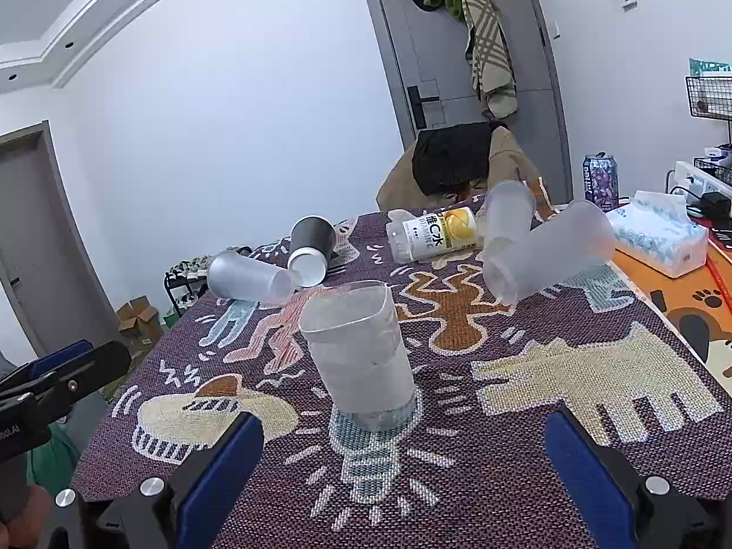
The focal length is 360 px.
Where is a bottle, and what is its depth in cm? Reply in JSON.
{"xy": [433, 234], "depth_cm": 51.1}
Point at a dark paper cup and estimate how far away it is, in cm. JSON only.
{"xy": [314, 237], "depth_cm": 57.3}
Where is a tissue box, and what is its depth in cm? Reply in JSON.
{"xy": [656, 229], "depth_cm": 35.9}
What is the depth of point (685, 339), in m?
0.266
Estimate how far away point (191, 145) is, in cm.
172.3
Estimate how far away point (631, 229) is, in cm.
39.7
